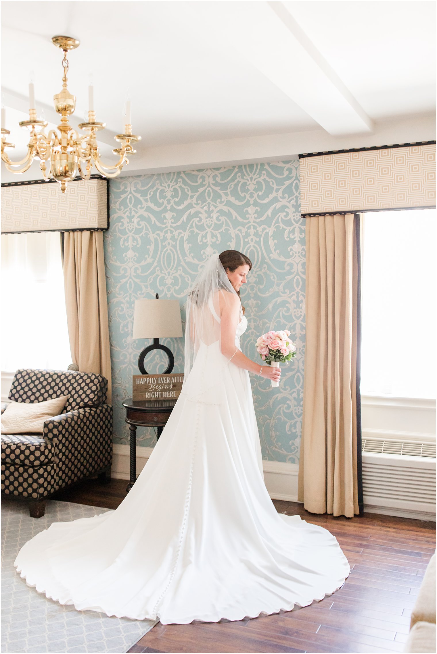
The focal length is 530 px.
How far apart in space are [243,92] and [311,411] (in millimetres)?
2226

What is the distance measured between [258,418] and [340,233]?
62.0 inches

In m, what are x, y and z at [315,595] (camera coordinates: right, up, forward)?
(0.48, -1.34, 2.67)

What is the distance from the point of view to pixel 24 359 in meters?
5.29

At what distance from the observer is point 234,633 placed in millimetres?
2379

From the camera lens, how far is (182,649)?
227cm

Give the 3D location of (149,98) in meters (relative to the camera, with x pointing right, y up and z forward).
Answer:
(-0.42, 1.40, 3.28)

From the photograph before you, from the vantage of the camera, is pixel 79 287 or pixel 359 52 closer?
pixel 359 52

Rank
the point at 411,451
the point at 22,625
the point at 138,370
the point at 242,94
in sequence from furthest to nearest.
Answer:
the point at 138,370, the point at 411,451, the point at 242,94, the point at 22,625

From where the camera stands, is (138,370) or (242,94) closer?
(242,94)

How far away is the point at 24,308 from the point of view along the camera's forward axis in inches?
207

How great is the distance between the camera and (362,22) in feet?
7.62

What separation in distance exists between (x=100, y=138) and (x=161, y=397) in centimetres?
202

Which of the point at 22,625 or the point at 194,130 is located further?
the point at 194,130

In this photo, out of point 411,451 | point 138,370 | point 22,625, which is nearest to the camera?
point 22,625

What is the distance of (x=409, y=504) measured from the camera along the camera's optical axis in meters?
3.81

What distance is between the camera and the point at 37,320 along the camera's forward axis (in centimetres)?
521

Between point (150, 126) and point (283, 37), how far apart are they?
1781 millimetres

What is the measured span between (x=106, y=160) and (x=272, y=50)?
2.50 metres

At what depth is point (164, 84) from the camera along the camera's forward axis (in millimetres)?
3057

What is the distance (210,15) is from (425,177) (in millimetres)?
2178

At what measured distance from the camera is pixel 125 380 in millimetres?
4727

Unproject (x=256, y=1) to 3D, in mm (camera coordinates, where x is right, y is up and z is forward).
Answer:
(135, 1169, 1917)
